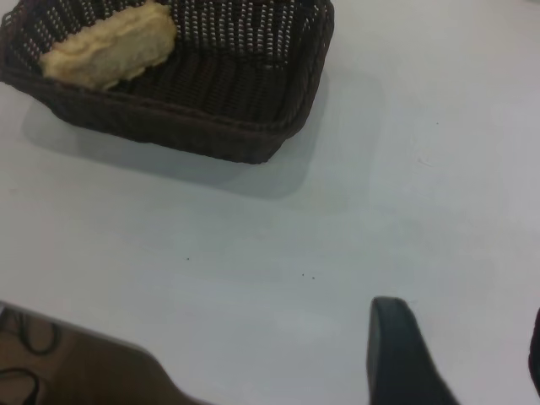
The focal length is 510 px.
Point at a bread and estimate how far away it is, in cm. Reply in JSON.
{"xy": [111, 51], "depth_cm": 51.6}
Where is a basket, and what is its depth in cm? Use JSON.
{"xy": [233, 92], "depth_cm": 56.6}
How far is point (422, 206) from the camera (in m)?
0.50
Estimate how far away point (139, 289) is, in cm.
45.3
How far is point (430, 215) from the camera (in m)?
0.50
